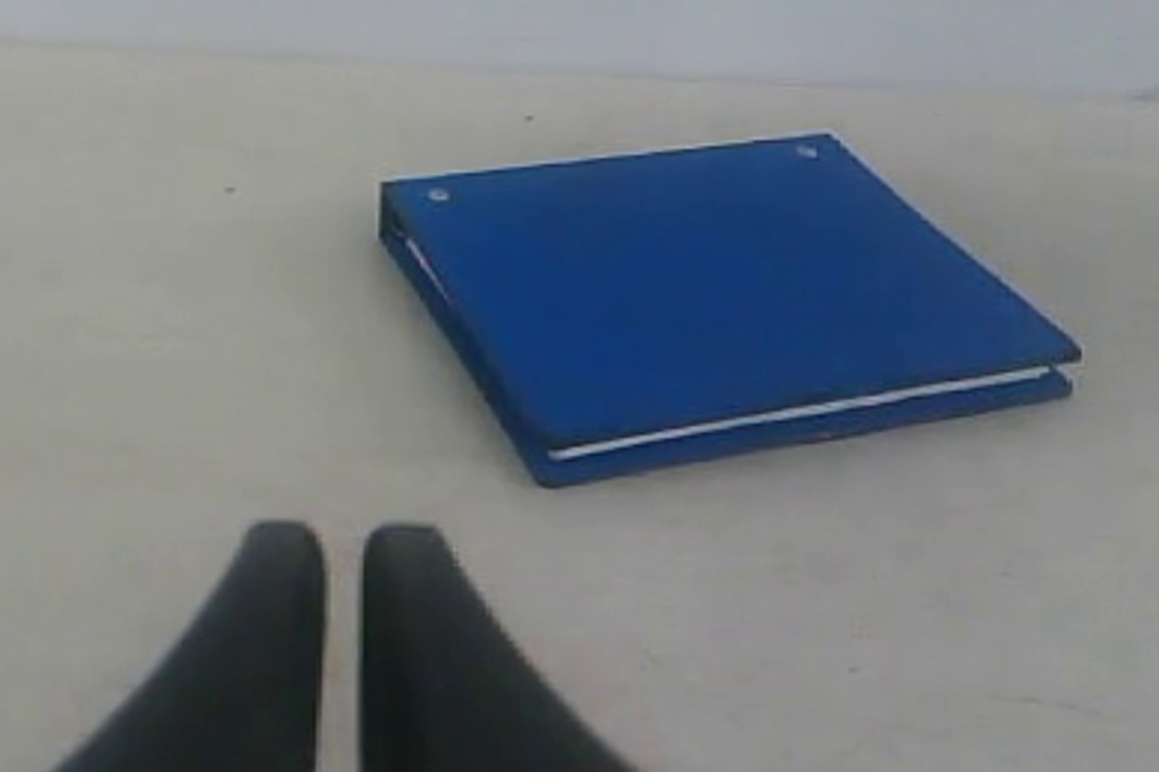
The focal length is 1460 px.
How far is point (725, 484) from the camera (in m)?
0.43
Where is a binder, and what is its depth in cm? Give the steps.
Pixel: (719, 299)
Endpoints: (444, 335), (998, 276)
Size in pixels = √((998 - 444)² + (335 - 276)²) = 557 px
True size ≈ 19.2 cm
Distance = focal length · true size / size in pixels = 1460 · 19.2 / 557 = 50.3 cm
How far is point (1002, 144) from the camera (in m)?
0.64
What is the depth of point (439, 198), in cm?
53.9
